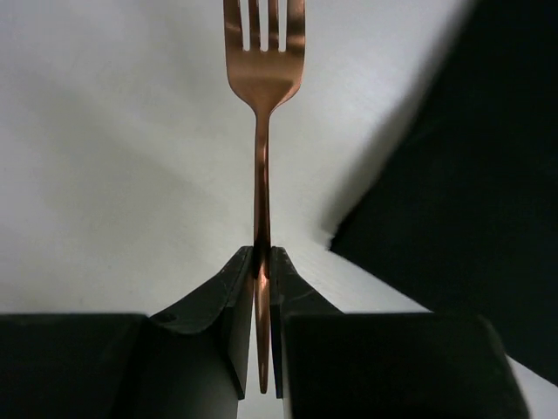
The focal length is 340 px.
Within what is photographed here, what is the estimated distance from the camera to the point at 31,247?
226mm

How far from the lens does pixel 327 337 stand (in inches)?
1.27

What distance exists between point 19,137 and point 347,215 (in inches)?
8.35

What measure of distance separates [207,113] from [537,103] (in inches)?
8.02

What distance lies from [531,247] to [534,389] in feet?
0.533

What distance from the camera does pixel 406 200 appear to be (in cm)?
21.6

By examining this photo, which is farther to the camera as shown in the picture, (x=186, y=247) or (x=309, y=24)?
(x=186, y=247)

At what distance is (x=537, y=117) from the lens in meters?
0.211

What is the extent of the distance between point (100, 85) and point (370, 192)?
17.7cm

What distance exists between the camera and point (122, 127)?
20.7cm

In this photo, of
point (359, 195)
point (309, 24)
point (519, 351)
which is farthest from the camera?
point (519, 351)

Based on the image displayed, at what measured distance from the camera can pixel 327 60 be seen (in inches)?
8.06

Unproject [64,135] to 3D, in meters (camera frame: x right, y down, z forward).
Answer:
(-0.132, -0.048, 0.206)

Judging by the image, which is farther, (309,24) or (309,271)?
(309,271)

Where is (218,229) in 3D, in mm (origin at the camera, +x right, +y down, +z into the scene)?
(-43, 10, 233)

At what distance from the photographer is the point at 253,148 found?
21.8cm

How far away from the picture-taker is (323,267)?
0.249m

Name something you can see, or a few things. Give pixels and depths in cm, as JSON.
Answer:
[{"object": "fork", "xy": [262, 78], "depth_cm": 11.7}]
